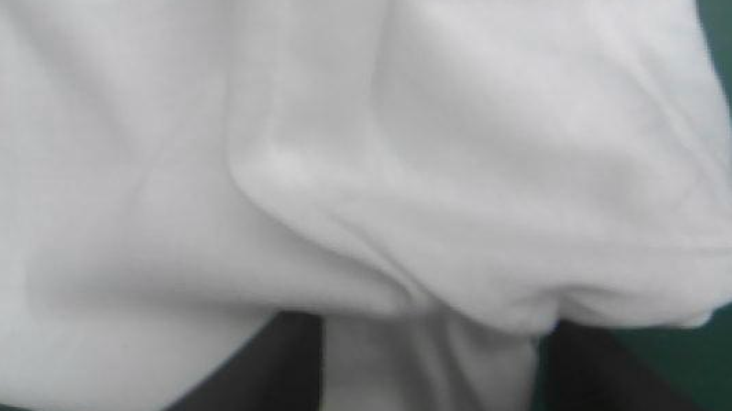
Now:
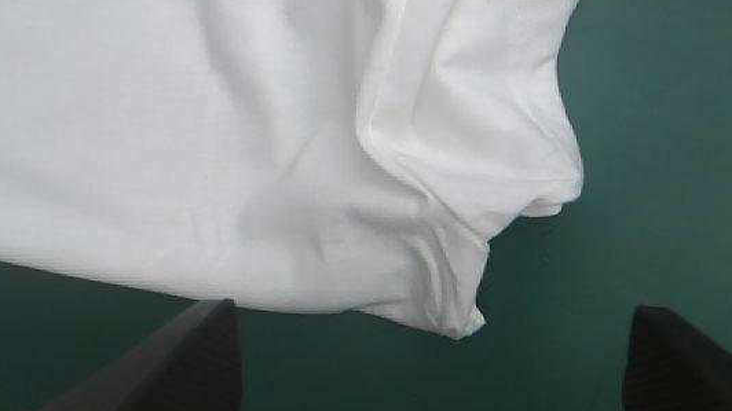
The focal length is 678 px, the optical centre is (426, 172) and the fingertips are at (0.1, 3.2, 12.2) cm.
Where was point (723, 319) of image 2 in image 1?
out of view
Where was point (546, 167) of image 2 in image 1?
[683, 222]
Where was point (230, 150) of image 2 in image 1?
[28, 157]
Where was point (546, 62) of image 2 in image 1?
out of view
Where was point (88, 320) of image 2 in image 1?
out of view
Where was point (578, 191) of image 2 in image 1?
out of view
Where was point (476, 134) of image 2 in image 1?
[513, 146]
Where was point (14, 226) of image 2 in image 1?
out of view
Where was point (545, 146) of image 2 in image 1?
[679, 171]
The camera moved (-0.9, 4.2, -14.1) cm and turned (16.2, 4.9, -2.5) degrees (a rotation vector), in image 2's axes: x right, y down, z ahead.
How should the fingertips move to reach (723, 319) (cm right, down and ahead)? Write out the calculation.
Match in image 1: out of view, so can't triangulate
Estimated depth ≈ 26.5 cm
Right of the camera = (x − centre x) × depth / focal length = (723 − 426) × 26.5 / 678 = 11.6 cm
Down from the camera = (y − centre y) × depth / focal length = (319 − 172) × 26.5 / 678 = 5.7 cm
Offset = (right, down, depth) − fingertips = (11.6, 5.7, 26.5) − (0.1, 3.2, 12.2) = (11.5, 2.5, 14.3) cm
Between the fingers? no
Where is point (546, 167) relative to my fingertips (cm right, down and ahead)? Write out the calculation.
Match in image 1: (683, 222)
Lens distortion: small
Without the rotation = (683, 222) rotated by (-16.2, -4.9, 2.5) degrees = (626, 431)
Shift in y = 431 − 167 = 264 px
Pixels from centre = 431 − 172 = 259 px
Depth = (focal length × move down − pixels from centre × move ahead) / shift = (678 × 4.2 − 259 × (-14.1)) / 264 = (2847.6 − (-3651.9)) / 264 = 6499.5 / 264 = 24.6 cm
Right of the camera = (x − centre x) × depth / focal length = (546 − 426) × 24.6 / 678 = 4.4 cm
Down from the camera = (y − centre y) × depth / focal length = (167 − 172) × 24.6 / 678 = -0.2 cm
Offset = (right, down, depth) − fingertips = (4.4, -0.2, 24.6) − (0.1, 3.2, 12.2) = (4.3, -3.4, 12.4) cm
Between the fingers? no
